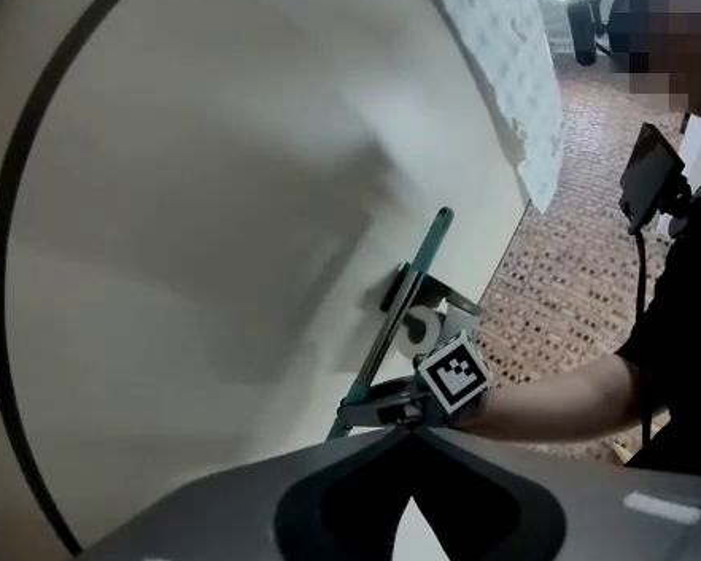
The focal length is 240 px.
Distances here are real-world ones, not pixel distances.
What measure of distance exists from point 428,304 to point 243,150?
0.344 meters

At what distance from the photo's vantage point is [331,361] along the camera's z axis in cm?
40.0

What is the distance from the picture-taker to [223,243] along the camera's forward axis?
0.255 metres

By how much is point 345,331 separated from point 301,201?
0.703 feet

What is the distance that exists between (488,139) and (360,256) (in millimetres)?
410

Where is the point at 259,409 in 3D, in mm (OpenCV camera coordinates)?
(-147, 192, 341)

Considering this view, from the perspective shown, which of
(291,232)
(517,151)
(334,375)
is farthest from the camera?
(517,151)

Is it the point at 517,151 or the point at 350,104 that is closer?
the point at 350,104

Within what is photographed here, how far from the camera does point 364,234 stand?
359mm

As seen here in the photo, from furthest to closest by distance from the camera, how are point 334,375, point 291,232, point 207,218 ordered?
point 334,375, point 291,232, point 207,218

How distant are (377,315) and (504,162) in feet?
1.706

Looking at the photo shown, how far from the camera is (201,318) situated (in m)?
0.261

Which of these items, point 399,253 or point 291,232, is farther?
point 399,253

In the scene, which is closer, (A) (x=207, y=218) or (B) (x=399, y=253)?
(A) (x=207, y=218)

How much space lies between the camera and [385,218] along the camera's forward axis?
0.372 meters

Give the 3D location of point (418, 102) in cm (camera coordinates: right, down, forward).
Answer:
(9.1, -27.9, 32.3)

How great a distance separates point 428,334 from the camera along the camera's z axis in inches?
15.17

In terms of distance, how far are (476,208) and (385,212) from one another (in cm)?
29.8

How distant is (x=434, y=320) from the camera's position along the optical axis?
38.2 centimetres

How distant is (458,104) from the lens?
36.4cm

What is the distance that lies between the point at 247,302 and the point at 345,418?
19.1cm

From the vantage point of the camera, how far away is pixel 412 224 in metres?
0.410

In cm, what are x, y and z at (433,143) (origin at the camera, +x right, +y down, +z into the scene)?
(13.0, -23.8, 37.1)
